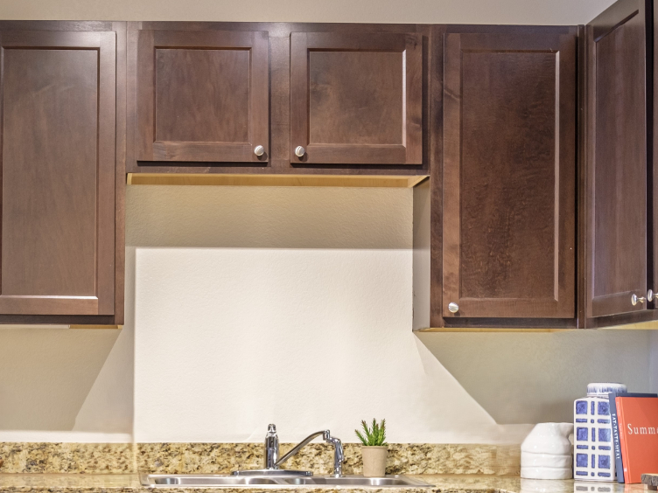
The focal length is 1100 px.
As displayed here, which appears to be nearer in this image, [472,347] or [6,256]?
[6,256]

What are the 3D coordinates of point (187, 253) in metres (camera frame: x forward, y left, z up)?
(3.62, 0.46, -0.02)

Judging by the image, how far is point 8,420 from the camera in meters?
3.50

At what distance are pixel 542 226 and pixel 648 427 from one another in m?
0.66

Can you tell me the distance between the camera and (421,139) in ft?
11.4

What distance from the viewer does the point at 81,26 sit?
334 centimetres

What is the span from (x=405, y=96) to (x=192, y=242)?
802mm

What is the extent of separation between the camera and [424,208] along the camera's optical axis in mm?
3607

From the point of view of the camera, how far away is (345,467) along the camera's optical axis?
3.62m

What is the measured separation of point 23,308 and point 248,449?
0.88 m

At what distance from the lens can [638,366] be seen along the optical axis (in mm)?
3876

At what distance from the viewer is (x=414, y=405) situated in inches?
147

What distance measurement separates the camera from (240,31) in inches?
134

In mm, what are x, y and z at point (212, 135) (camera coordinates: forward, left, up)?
(3368, 354, 332)

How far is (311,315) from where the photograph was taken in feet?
12.1

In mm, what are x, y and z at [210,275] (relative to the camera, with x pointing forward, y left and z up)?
(3622, 387, -94)

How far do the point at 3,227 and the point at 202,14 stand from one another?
103 centimetres

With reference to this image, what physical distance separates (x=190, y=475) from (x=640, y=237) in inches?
58.9

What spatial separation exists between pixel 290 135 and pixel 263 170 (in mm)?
134
